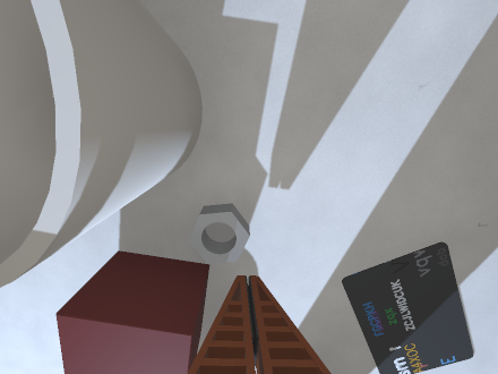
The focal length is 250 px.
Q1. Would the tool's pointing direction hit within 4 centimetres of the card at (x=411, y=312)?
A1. no

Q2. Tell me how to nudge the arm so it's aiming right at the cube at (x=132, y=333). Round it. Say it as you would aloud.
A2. left: four centimetres, down: zero centimetres

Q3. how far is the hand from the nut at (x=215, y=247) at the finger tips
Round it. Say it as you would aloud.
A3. three centimetres

